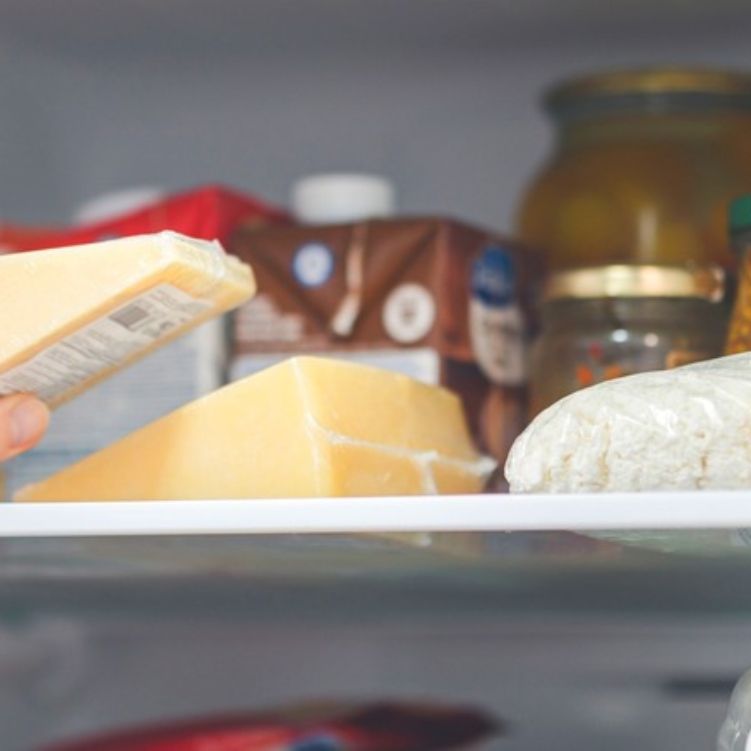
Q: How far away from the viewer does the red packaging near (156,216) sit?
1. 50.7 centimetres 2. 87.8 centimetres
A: 2
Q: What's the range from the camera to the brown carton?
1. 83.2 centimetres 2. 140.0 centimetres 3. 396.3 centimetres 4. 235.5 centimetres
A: 1
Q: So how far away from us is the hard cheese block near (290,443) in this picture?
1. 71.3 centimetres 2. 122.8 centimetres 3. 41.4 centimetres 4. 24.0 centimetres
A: 1
